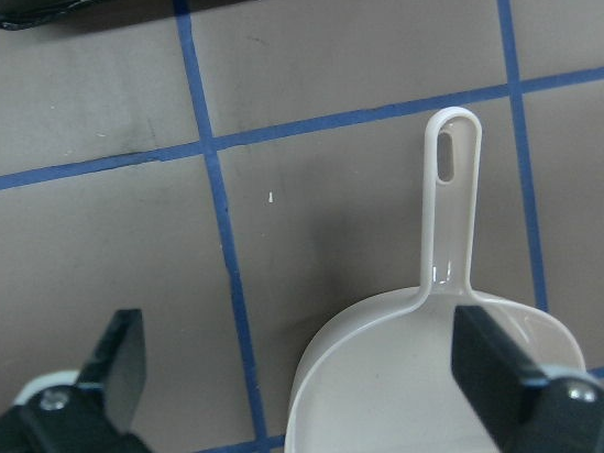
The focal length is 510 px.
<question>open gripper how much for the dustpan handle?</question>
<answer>4.1 cm</answer>
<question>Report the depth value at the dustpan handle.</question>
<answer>39.5 cm</answer>
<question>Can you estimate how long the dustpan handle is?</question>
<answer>14.5 cm</answer>
